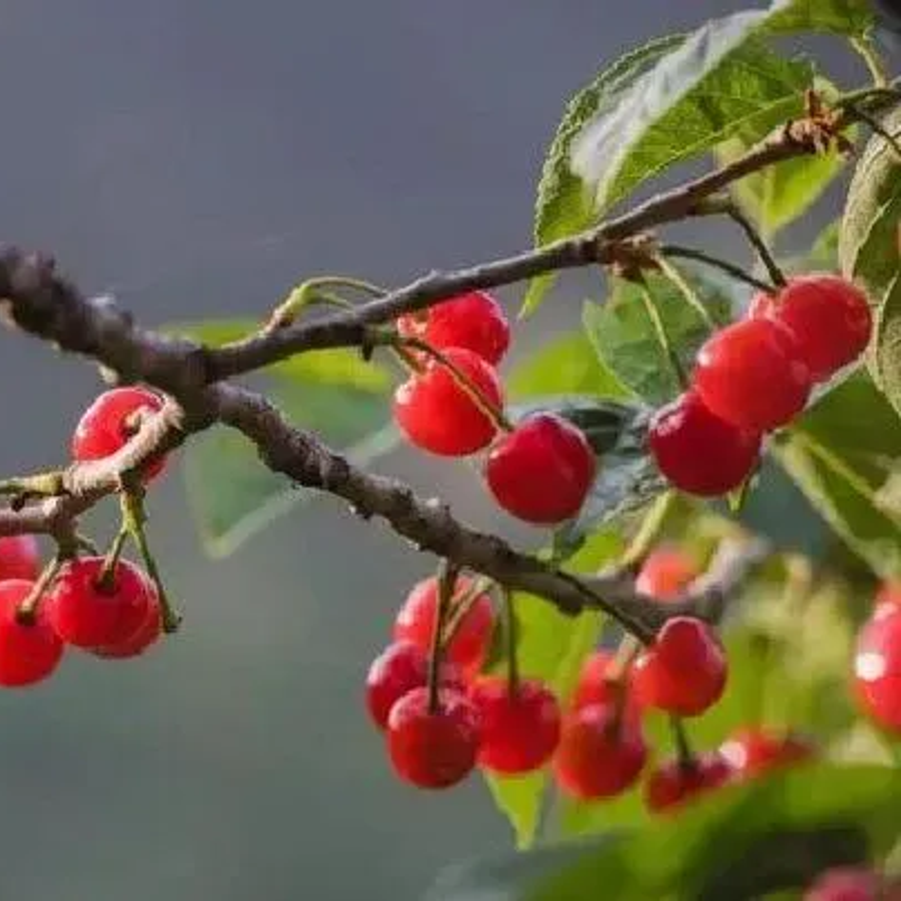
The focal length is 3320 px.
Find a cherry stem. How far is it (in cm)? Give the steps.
Position in the image: (439, 631)
Endpoints: (430, 712), (448, 562)
Span in the image = sqrt((448 - 430)**2 + (712 - 562)**2) = 151 px
Actual span ~ 2.1 cm
Distance from the camera = focal length * actual span / span in the image = 3320 * 2.1 / 151 = 46.2 cm
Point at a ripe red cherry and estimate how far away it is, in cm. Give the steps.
Position in the image: (752, 376)
Endpoints: (703, 345), (803, 408)
Span in the image = sqrt((803 - 703)**2 + (408 - 345)**2) = 118 px
Actual span ~ 1.5 cm
Distance from the camera = focal length * actual span / span in the image = 3320 * 1.5 / 118 = 42.2 cm
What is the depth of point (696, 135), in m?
0.439
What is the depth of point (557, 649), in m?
0.558
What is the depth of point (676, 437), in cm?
44.2
